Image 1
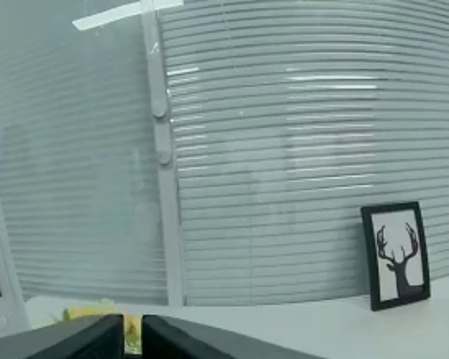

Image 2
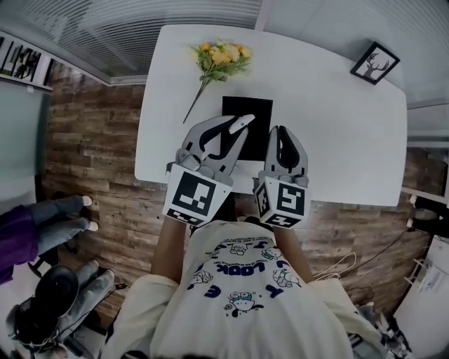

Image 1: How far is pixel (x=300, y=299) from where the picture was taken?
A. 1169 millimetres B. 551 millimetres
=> B
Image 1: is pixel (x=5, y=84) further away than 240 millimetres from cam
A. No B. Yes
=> B
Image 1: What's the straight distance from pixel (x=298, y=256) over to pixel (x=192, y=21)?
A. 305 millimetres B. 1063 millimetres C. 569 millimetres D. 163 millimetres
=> C
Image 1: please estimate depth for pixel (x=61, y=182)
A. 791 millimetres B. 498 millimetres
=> B
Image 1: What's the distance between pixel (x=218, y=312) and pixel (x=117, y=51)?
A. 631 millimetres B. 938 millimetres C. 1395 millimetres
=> A
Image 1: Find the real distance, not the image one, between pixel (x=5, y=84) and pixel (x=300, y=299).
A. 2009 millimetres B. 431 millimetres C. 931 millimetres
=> C
